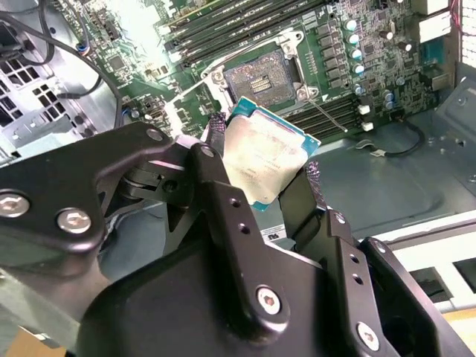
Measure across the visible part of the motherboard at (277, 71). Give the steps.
True size: about 31.2 cm
Endpoints: (103, 71), (426, 71)
Size in the image = 426 - 103 = 323 px
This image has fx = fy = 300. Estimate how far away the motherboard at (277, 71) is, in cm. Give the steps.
Depth = focal length * true size / size in the image = 300 * 31.2 / 323 = 29.0 cm
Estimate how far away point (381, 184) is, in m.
0.256
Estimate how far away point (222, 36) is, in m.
0.266
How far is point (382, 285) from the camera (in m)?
0.100
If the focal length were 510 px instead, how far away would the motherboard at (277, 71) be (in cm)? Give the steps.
Depth = focal length * true size / size in the image = 510 * 31.2 / 323 = 49.3 cm
